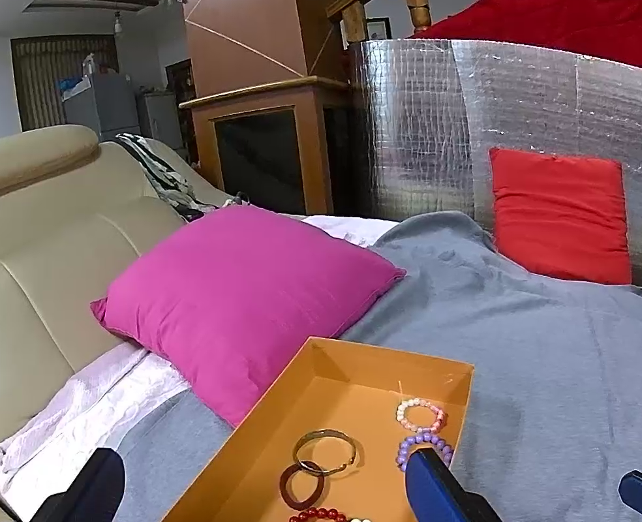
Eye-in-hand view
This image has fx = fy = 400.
the red cushion at (560, 217) camera depth (meters) = 0.919
the silver foil panel at (511, 100) depth value (meters) = 1.007
viewer distance to the pink cushion at (243, 302) (meters) = 0.505
direct distance the silver foil panel at (511, 100)–the grey blanket at (589, 393) (meters) = 0.884
Euclidean the spot at pixel (309, 198)–the red cushion at (560, 217) (meters) = 0.694
the spot at pixel (309, 198) camera depth (meters) = 1.142
